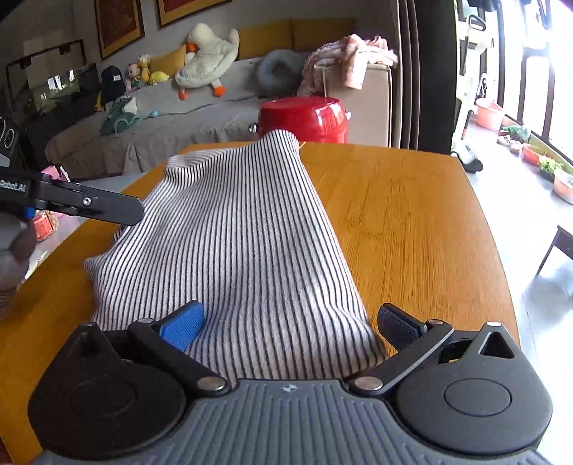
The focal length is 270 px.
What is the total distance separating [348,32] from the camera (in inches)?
47.33

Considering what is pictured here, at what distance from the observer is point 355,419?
0.143 feet

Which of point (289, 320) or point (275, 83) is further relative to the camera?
point (275, 83)

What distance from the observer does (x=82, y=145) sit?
1.539 metres

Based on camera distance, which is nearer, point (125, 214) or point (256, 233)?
point (125, 214)

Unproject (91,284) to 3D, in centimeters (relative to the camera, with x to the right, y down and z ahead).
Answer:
(-20.1, 4.2, 21.2)

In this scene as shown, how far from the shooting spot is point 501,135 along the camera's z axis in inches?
84.55

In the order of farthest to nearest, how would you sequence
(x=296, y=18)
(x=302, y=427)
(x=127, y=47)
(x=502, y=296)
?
1. (x=127, y=47)
2. (x=296, y=18)
3. (x=502, y=296)
4. (x=302, y=427)

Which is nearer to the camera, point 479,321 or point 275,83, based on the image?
point 479,321

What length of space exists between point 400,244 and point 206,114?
4.263ft

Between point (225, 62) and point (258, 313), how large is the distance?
1.736 metres

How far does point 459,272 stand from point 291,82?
1411mm

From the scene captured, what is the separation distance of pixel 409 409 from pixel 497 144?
9.678ft

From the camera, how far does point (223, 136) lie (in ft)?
3.388

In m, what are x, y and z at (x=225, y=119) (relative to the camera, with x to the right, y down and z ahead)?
(-0.290, -0.548, 1.071)

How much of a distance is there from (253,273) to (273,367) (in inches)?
2.51

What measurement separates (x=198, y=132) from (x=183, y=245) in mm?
1054

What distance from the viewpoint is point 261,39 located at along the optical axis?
1327mm

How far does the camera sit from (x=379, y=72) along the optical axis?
71.7cm

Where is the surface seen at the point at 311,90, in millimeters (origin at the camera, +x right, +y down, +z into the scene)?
(81, -580, 896)

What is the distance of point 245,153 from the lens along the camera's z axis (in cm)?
27.8

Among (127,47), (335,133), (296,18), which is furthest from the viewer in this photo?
(127,47)

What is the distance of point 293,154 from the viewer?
261 mm
